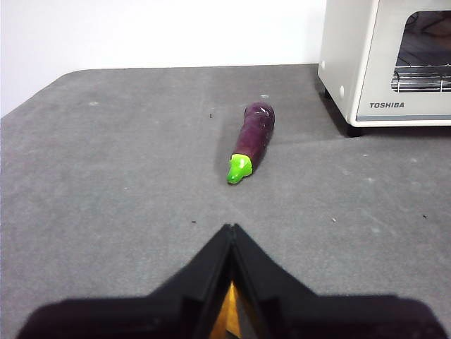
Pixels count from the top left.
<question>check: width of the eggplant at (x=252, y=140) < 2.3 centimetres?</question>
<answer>No</answer>
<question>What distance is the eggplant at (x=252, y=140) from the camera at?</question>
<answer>38.1 centimetres</answer>
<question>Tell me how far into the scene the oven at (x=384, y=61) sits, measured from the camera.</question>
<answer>36.3 centimetres</answer>
